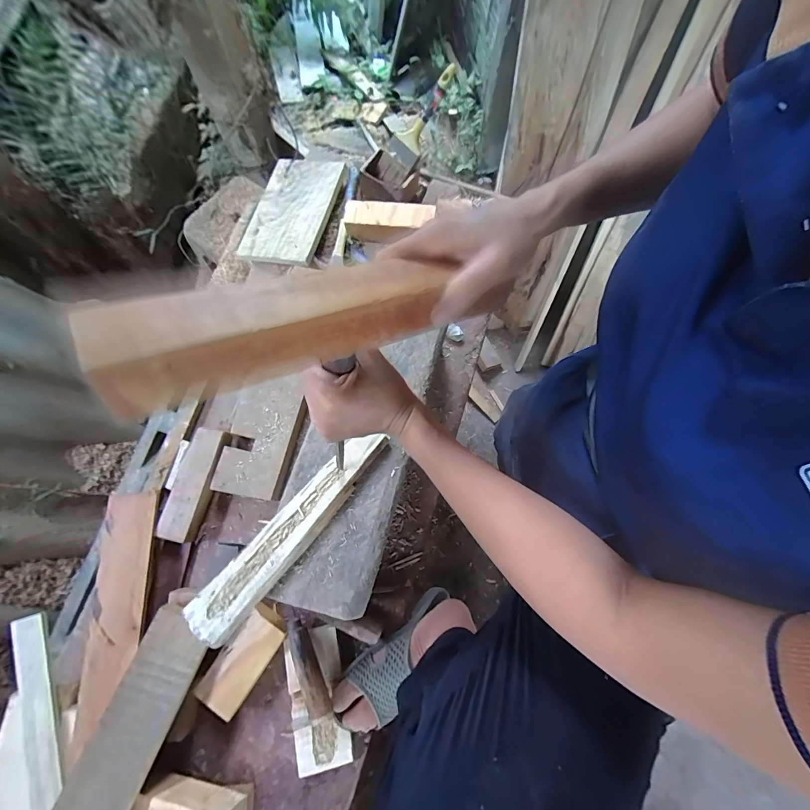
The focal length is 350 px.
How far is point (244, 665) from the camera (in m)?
0.495
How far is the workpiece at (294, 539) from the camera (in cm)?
44.3
